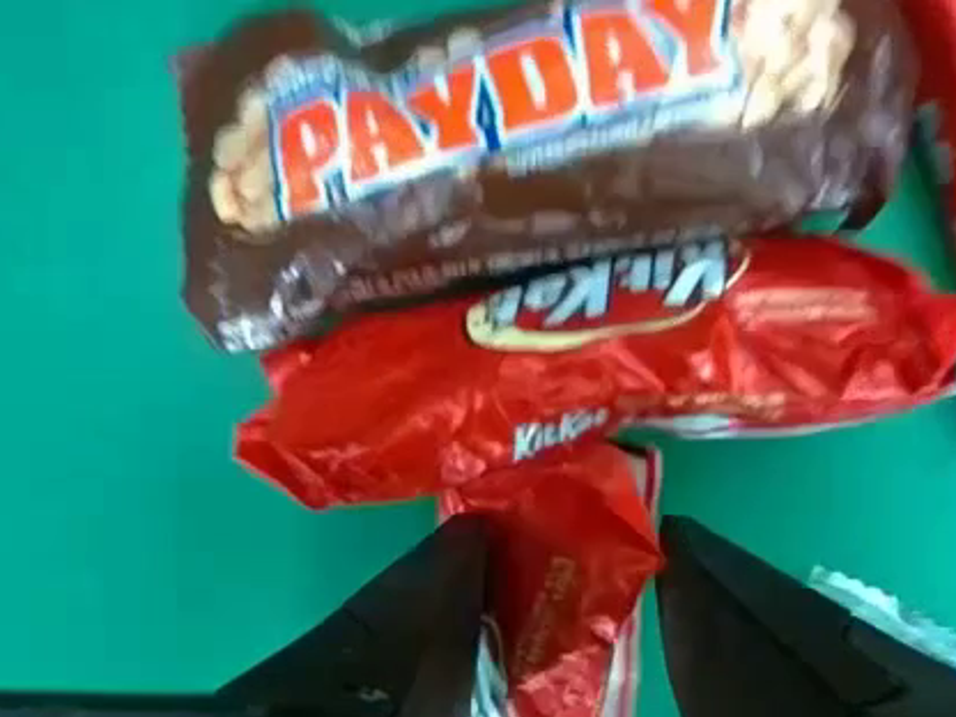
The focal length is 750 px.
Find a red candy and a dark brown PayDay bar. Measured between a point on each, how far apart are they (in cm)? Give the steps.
Red candy: pixel (759, 334), depth ≈ 8.9 cm
Dark brown PayDay bar: pixel (541, 134), depth ≈ 8.3 cm
Gap in the image plane ≈ 3.4 cm
Depth gap = 8.9 − 8.3 = 0.6 cm
Straight-line distance = √(gap in the image plane² + depth gap²) = √(3.4² + 0.6²) = 3.5 cm
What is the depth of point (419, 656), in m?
0.065
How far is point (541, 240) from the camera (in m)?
0.087
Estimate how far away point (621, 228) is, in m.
0.086
